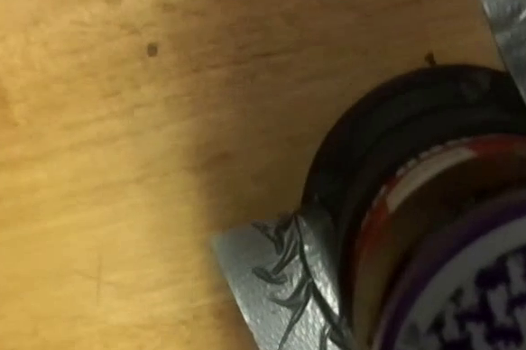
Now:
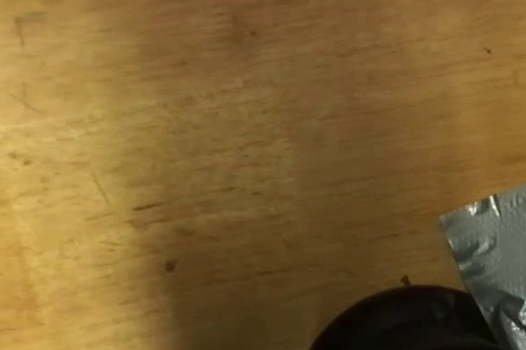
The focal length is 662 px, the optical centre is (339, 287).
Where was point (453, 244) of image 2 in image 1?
[489, 9]
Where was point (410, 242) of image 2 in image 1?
[437, 9]
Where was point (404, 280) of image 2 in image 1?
[429, 59]
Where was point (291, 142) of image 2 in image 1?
out of view
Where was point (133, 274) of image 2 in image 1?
[111, 62]
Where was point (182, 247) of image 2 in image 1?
[164, 26]
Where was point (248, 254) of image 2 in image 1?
[242, 32]
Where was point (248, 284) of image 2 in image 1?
[244, 70]
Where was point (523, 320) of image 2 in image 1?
out of view
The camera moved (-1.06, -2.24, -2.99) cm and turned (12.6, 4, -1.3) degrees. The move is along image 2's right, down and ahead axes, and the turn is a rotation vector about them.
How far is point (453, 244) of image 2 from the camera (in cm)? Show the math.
Match in image 1: (489, 9)
Lens distortion: small
Corrected for the turn = (489, 9) rotated by (-12.6, -4, 1.3) degrees = (437, 173)
Disparity in y = 173 - 244 = -71 px
Pixels from centre = 173 - 287 = -114 px
Depth = (focal length × move down - pixels from centre × move ahead) / disparity = (662 × (-2.24) - (-114) × (-2.99)) / (-71) = (-1482.88 - 340.86) / (-71) = -1823.74 / (-71) = 25.7 cm
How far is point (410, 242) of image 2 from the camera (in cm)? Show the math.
Match in image 1: (437, 9)
Lens distortion: small
Corrected for the turn = (437, 9) rotated by (-12.6, -4, 1.3) degrees = (390, 171)
Disparity in y = 171 - 242 = -71 px
Pixels from centre = 171 - 287 = -116 px
Depth = (focal length × move down - pixels from centre × move ahead) / disparity = (662 × (-2.24) - (-116) × (-2.99)) / (-71) = (-1482.88 - 346.84) / (-71) = -1829.72 / (-71) = 25.8 cm
